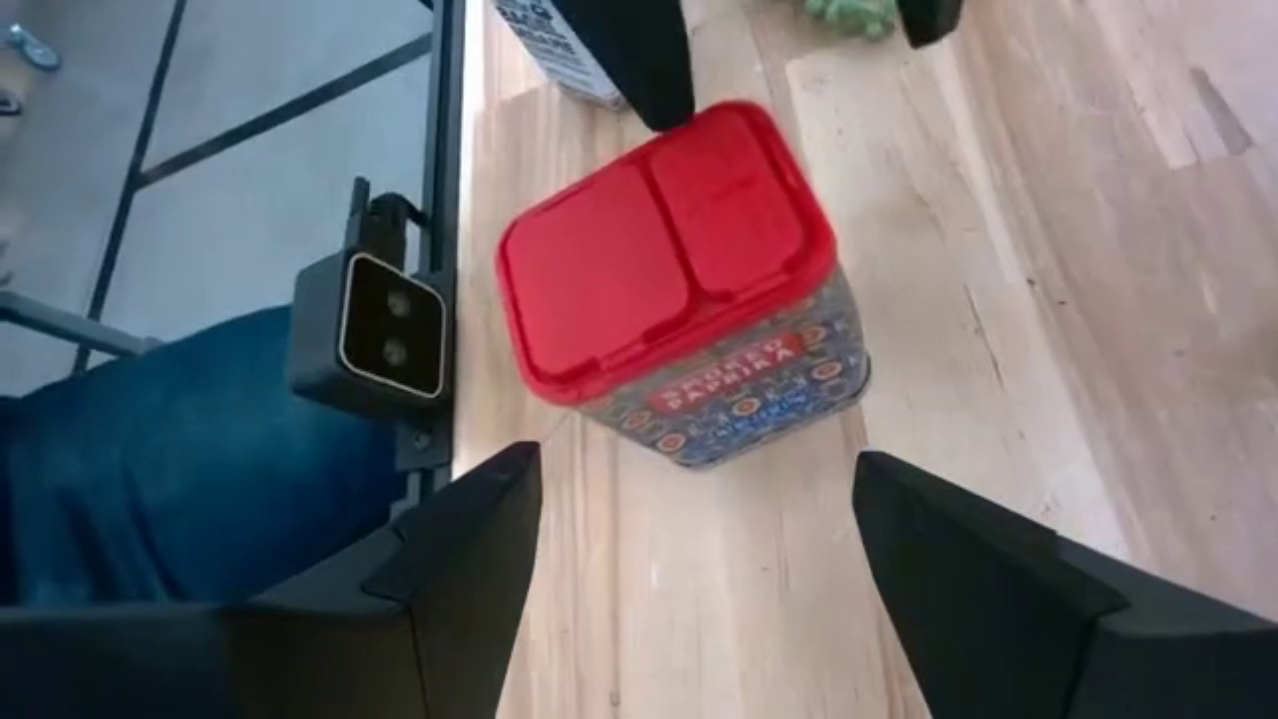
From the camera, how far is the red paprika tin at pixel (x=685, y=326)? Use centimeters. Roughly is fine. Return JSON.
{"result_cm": 12}
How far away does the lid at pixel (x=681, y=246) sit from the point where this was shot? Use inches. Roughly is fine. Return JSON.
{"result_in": 5}
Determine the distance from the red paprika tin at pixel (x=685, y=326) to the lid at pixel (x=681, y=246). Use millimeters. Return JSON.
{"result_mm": 15}
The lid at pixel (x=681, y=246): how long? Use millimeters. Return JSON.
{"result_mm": 63}
